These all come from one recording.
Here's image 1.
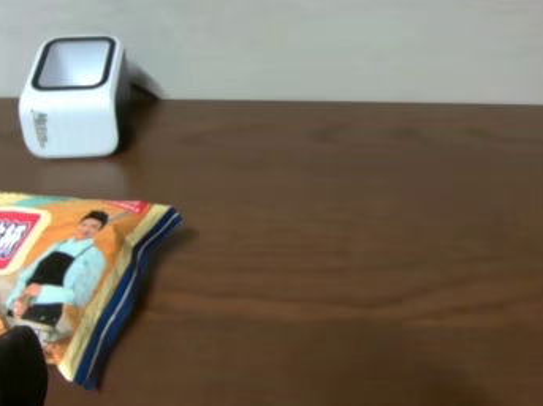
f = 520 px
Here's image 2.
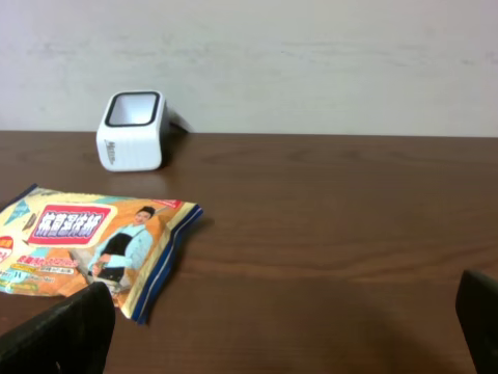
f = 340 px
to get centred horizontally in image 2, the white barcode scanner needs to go right.
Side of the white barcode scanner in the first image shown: left.
